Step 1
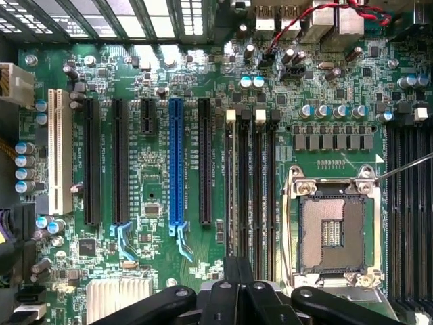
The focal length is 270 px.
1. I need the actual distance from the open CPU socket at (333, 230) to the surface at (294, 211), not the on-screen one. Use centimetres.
About 3.4 centimetres
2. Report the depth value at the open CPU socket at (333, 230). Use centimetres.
About 20.2 centimetres
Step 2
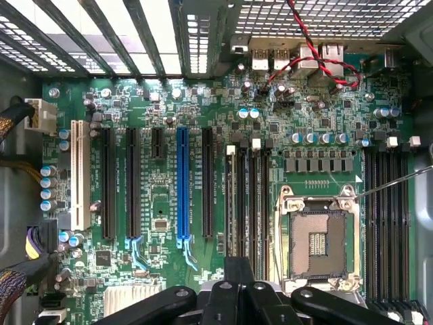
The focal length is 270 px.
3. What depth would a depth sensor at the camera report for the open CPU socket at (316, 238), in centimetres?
About 23.3 centimetres
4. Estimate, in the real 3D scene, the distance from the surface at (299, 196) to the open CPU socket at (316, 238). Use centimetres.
About 4.0 centimetres
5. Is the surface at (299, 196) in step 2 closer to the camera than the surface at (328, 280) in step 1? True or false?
False
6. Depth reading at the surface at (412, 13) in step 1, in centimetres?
About 18.1 centimetres
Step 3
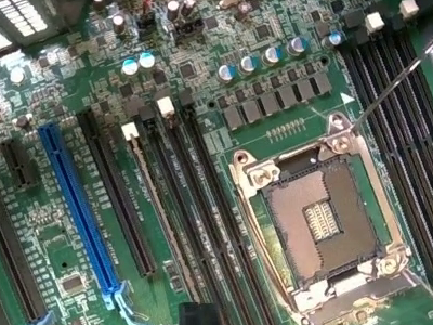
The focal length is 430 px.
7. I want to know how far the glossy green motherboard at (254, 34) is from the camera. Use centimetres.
About 23.3 centimetres
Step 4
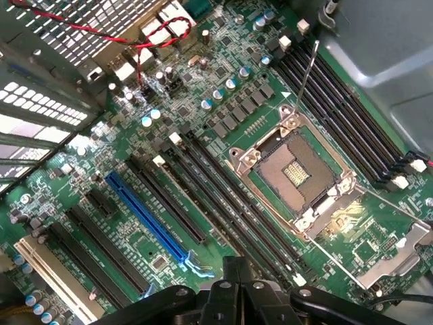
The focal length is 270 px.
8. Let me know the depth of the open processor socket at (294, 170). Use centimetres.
About 22.7 centimetres
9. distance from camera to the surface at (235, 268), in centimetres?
About 12.9 centimetres
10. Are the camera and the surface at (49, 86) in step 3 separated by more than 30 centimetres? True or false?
False
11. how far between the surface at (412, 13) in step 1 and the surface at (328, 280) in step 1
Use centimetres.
About 19.8 centimetres
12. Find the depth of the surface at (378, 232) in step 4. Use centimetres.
About 23.2 centimetres
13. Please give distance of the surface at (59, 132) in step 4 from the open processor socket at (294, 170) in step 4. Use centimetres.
About 18.9 centimetres
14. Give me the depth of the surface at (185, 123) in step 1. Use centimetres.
About 19.9 centimetres
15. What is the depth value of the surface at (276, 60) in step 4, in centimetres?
About 21.1 centimetres
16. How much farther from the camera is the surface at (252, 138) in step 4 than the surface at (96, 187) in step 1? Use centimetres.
3.3 centimetres
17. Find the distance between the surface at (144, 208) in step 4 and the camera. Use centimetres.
About 21.0 centimetres
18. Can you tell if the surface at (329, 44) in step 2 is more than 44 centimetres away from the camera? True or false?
False
